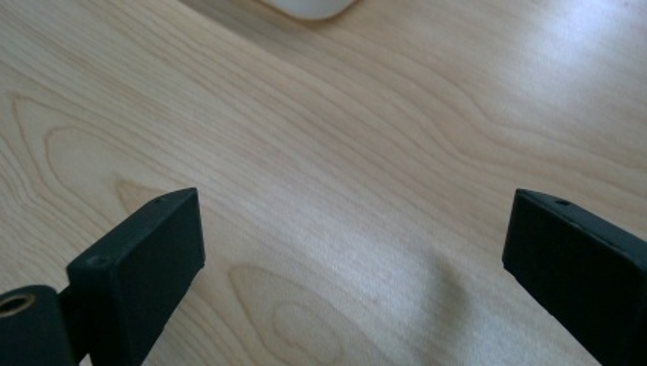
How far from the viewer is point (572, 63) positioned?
17.6cm

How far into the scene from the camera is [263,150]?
0.453 ft

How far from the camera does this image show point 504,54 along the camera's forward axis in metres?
0.18

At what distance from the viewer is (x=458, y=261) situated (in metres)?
0.12

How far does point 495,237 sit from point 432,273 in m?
0.03

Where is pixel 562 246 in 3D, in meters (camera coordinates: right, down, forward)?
(0.052, 0.014, 0.072)

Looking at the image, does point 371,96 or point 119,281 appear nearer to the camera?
point 119,281

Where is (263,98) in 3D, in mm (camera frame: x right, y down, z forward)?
(-27, -39, 152)

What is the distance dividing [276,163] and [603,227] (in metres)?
0.10

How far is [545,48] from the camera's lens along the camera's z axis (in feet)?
0.59

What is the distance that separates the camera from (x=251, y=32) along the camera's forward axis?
17.4cm

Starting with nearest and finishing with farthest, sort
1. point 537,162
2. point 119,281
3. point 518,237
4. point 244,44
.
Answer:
point 119,281 < point 518,237 < point 537,162 < point 244,44

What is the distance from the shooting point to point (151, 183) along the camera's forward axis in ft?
0.42

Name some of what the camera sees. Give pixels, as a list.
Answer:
- bin (305,6)

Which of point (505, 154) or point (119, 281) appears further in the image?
point (505, 154)

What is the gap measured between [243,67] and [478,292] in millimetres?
139

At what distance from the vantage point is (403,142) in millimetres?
144

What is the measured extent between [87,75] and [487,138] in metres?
0.19
